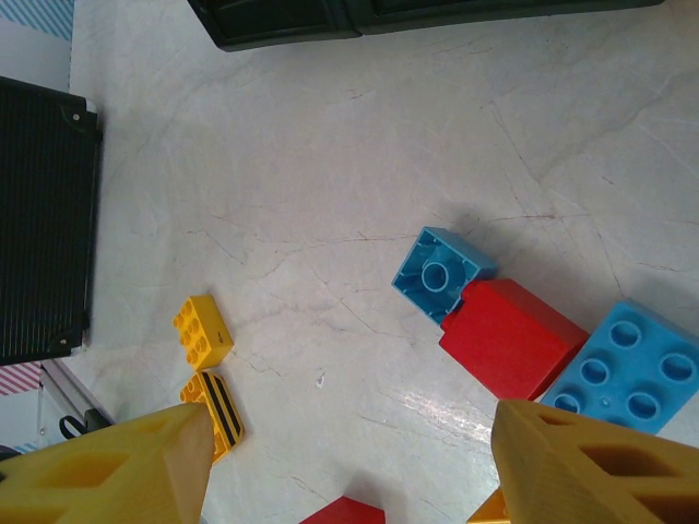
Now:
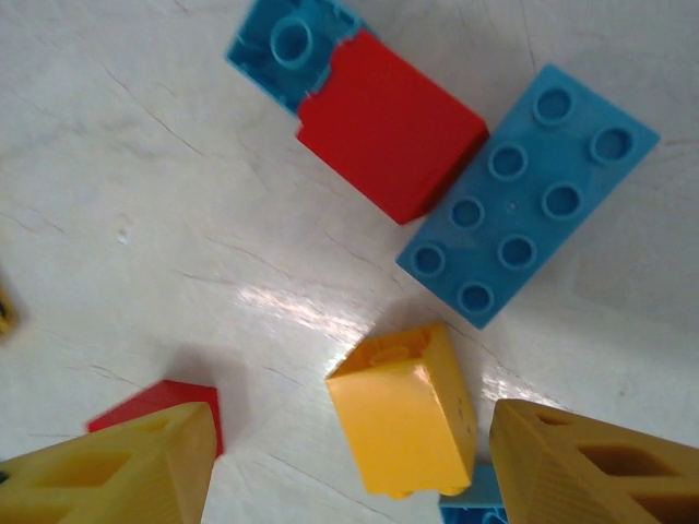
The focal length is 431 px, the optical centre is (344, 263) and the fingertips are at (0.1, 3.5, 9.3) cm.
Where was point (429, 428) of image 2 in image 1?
out of view
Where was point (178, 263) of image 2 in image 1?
[357, 408]
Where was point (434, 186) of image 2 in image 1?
[535, 389]
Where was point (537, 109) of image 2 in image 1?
[614, 334]
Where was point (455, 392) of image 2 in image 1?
out of view
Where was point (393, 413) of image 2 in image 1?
out of view
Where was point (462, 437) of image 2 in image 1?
out of view
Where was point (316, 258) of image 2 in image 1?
[459, 416]
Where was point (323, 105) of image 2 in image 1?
[457, 322]
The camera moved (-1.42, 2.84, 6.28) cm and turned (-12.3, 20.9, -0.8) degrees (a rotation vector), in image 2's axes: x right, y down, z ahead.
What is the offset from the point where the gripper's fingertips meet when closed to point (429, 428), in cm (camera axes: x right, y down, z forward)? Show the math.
In image 1: out of view, so can't triangulate
Depth by eye ≈ 11.6 cm
Right of the camera = (x − centre x) × depth ÷ focal length = (429 − 344) × 11.6 ÷ 431 = 2.3 cm
Down from the camera = (y − centre y) × depth ÷ focal length = (428 − 263) × 11.6 ÷ 431 = 4.4 cm
Offset = (right, down, depth) − fingertips = (2.3, 4.4, 11.6) − (0.1, 3.5, 9.3) = (2.2, 0.9, 2.3) cm
Between the fingers? no
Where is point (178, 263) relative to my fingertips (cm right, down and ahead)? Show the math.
In image 1: (357, 408)
Lens distortion: small
Without the rotation = (357, 408) rotated by (12.3, -20.9, 0.8) degrees = (195, 314)
Parallax in y = 314 − 263 = 51 px
Pixels from centre = 314 − 263 = 51 px
Depth = (focal length × move down − pixels from centre × move ahead) ÷ parallax = (431 × 2.84 − 51 × 6.28) ÷ 51 = (1224.04 − 320.28) ÷ 51 = 903.76 ÷ 51 = 17.7 cm
Right of the camera = (x − centre x) × depth ÷ focal length = (178 − 344) × 17.7 ÷ 431 = -6.8 cm
Down from the camera = (y − centre y) × depth ÷ focal length = (263 − 263) × 17.7 ÷ 431 = 0.0 cm
Offset = (right, down, depth) − fingertips = (-6.8, 0.0, 17.7) − (0.1, 3.5, 9.3) = (-6.9, -3.5, 8.4) cm
Between the fingers? no
